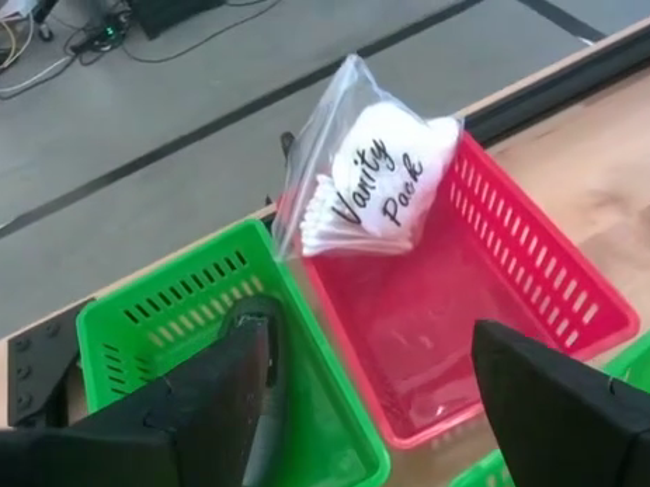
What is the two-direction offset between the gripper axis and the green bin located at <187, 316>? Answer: left by 10.0 centimeters / down by 7.0 centimeters
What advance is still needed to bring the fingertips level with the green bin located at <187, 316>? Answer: approx. 14.5 centimeters
